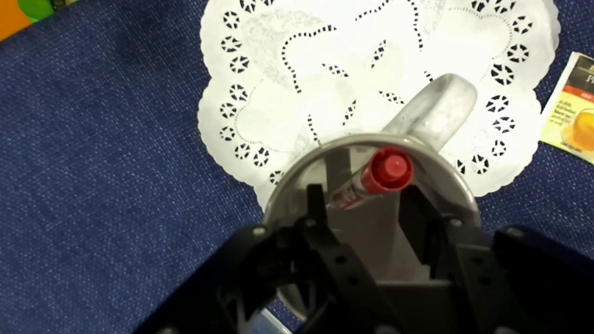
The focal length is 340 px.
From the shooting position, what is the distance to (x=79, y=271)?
28.5cm

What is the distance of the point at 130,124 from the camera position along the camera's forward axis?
0.27m

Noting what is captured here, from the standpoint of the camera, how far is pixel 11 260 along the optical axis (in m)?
0.29

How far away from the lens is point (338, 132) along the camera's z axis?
25.5cm

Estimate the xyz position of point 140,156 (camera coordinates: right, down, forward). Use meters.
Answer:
(-0.125, -0.009, 0.269)

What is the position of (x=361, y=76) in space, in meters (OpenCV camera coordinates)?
(0.045, -0.067, 0.248)

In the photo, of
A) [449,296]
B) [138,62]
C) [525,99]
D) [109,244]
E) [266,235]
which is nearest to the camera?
[449,296]

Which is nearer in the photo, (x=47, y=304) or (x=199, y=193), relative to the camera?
(x=199, y=193)

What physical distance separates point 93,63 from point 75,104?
35mm

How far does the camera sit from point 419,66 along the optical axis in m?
0.24

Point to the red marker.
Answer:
(381,174)

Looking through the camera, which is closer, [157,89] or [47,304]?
[157,89]

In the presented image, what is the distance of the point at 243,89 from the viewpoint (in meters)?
0.25

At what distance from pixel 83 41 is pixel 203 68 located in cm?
9.4

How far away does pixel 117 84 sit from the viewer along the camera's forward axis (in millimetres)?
262

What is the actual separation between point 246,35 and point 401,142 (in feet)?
0.54

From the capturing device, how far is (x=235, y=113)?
25.7cm

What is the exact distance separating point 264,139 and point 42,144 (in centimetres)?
18.0
